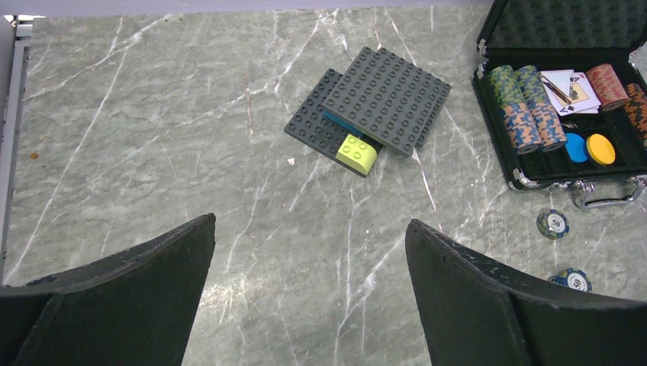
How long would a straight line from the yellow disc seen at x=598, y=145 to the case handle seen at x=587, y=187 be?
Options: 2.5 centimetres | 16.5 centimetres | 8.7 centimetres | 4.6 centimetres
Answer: 8.7 centimetres
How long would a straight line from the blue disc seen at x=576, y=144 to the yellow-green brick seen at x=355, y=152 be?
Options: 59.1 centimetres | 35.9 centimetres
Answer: 35.9 centimetres
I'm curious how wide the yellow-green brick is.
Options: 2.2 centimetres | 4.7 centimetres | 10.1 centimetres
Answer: 4.7 centimetres
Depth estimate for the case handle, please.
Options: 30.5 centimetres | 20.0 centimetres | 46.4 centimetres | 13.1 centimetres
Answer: 46.4 centimetres
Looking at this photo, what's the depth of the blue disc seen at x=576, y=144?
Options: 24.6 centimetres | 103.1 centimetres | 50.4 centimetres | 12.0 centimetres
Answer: 50.4 centimetres
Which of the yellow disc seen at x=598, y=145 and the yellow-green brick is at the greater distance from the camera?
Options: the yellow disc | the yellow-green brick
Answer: the yellow disc
